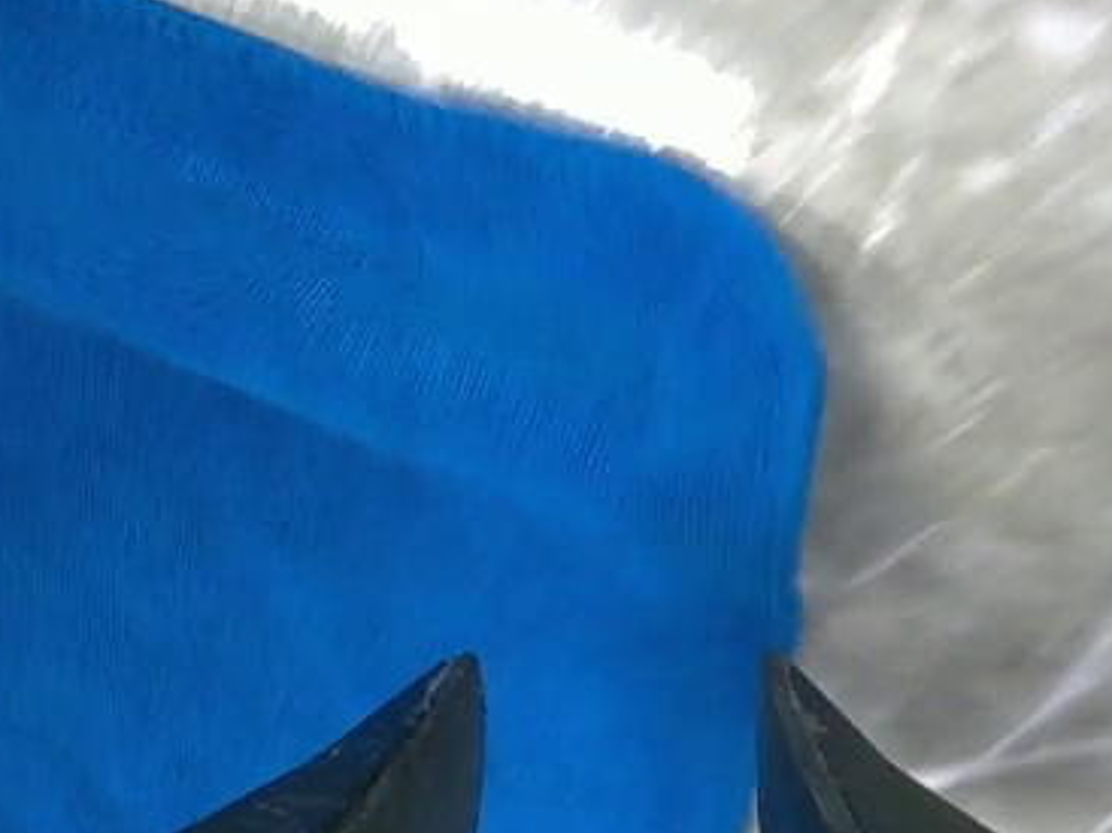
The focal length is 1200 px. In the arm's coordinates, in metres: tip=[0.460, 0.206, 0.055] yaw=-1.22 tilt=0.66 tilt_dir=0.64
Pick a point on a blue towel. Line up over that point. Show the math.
Blue towel: at (153, 380)
Spot straight below the gripper: (678, 600)
Error right in the picture ≈ -0.087 m
Error up in the picture ≈ 0.032 m
Picture right, in the arm's axes = (cos(yaw), sin(yaw)) = (cos(-1.22), sin(-1.22)) = (0.344, -0.939)
Picture up, in the arm's axes = (-sin(yaw), cos(yaw)) = (0.939, 0.344)
Move = error right × picture right + error up × picture up = -0.087 × (0.344, -0.939) + 0.032 × (0.939, 0.344) = (0.000, 0.093) m
Target = tip + move = (0.460, 0.206) + (0.000, 0.093) = (0.460, 0.299) m
Distance to move = √(0.000² + 0.093²) = 0.093 m
Already lined up (within 0.02 m)? 0.093 ≥ 0.02, so no
